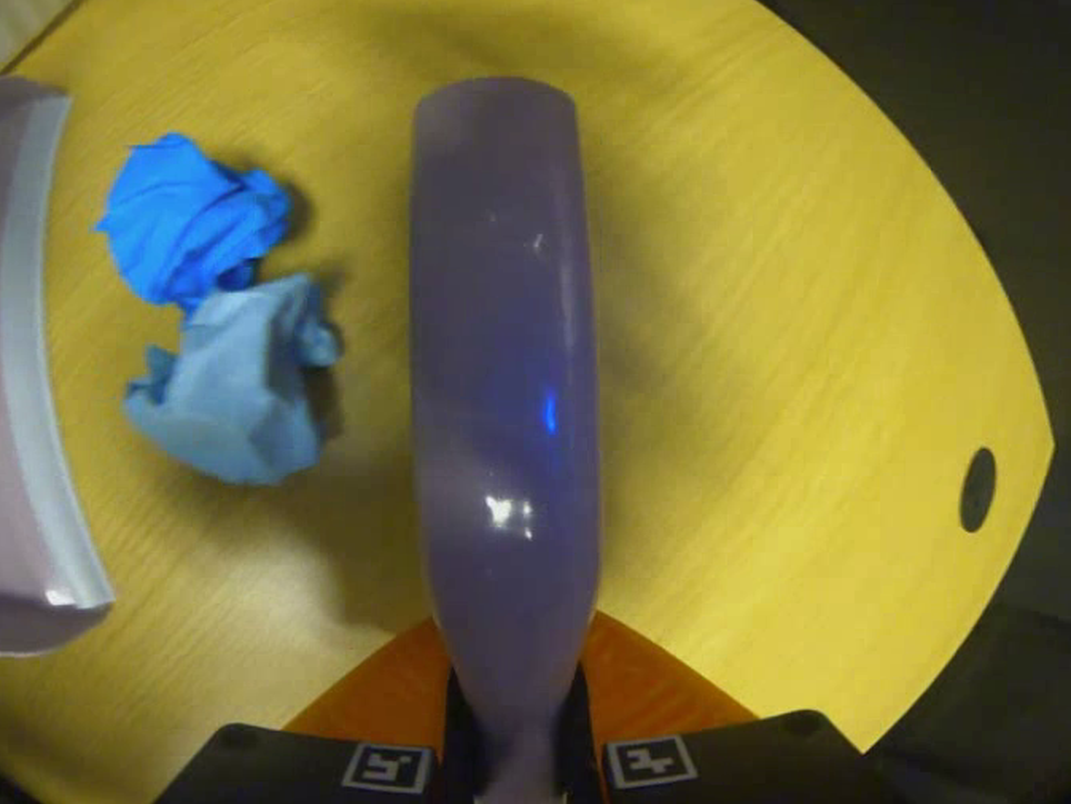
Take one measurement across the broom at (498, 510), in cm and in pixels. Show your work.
True size ~ 3.6 cm
Opposite edges: (418, 514), (600, 507)
Size in pixels = sqrt((600 - 418)**2 + (514 - 507)**2) = 182 px
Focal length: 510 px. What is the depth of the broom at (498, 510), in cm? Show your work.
Distance = focal length * true size / size in pixels = 510 * 3.6 / 182 = 10.1 cm
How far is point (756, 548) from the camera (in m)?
0.146
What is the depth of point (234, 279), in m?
0.106
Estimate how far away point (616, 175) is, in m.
0.135
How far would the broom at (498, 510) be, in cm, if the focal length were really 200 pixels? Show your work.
Distance = focal length * true size / size in pixels = 200 * 3.6 / 182 = 4.0 cm
